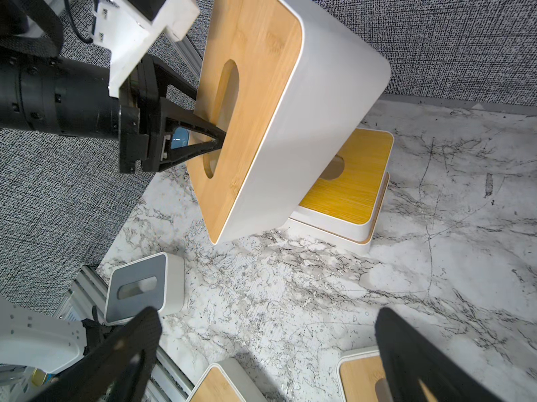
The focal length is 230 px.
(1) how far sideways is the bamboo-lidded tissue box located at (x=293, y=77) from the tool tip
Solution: Right 13 mm.
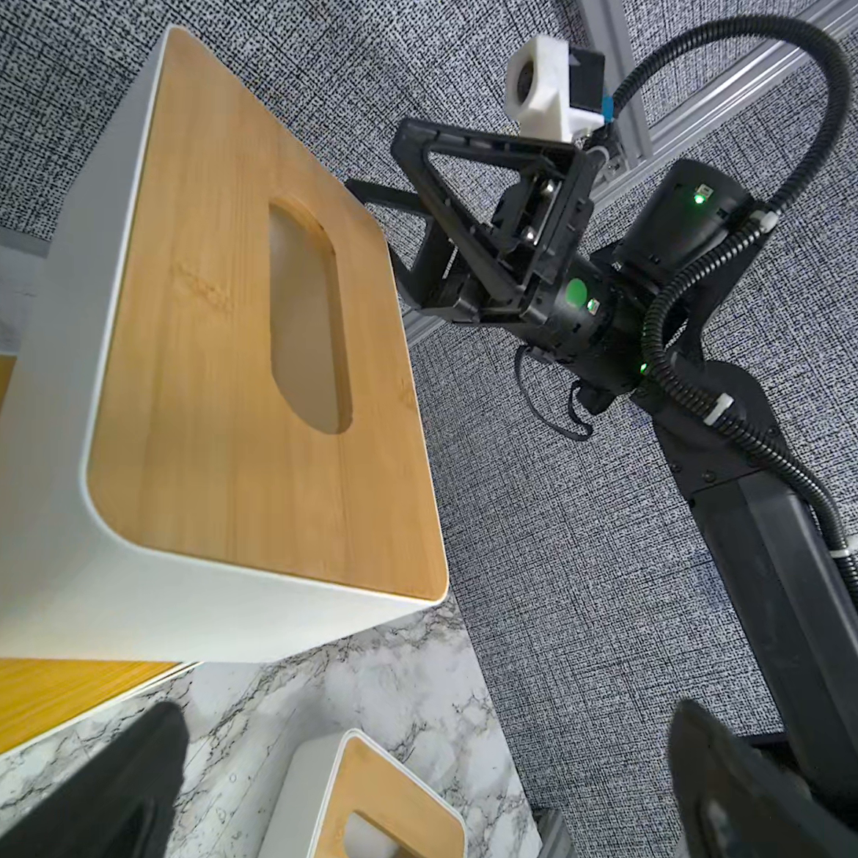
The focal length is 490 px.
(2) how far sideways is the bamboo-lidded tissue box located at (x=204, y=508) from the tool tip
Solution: Left 46 mm.
